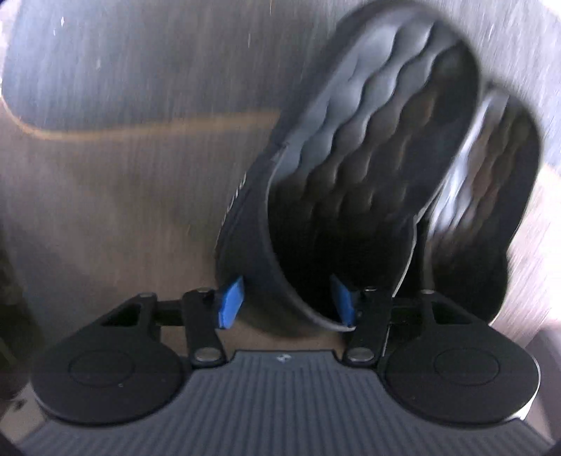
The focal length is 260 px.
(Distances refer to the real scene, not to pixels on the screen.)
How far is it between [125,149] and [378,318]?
0.735 ft

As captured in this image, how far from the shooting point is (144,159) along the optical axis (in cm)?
18.6

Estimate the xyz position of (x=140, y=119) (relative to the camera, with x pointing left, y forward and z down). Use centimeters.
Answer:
(11.9, 17.3, -9.5)

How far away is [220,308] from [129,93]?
0.631 ft

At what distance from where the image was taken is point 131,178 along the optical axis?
0.639 feet

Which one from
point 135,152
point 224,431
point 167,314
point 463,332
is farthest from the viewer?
point 135,152

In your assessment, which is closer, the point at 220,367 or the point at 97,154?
the point at 220,367

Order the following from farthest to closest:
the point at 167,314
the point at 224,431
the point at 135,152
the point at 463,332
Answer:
1. the point at 135,152
2. the point at 167,314
3. the point at 463,332
4. the point at 224,431

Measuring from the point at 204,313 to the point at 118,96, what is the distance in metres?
0.204

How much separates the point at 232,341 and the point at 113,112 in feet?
0.788

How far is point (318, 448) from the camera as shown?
1.34 inches

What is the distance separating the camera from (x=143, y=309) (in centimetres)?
7.9

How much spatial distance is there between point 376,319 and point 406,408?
3.8 centimetres

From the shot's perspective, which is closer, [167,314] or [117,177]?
[167,314]

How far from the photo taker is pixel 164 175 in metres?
0.191

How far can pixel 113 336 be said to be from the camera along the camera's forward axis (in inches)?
2.37

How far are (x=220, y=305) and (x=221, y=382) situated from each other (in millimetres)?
51

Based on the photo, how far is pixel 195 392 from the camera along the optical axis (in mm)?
46

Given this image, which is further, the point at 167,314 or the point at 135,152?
the point at 135,152

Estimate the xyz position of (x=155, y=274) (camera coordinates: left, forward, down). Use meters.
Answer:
(0.128, 0.231, 0.038)

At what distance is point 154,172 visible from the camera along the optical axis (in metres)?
0.190

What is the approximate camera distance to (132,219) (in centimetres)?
21.1

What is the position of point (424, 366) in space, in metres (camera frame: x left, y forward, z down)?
(-0.034, 0.051, 0.032)
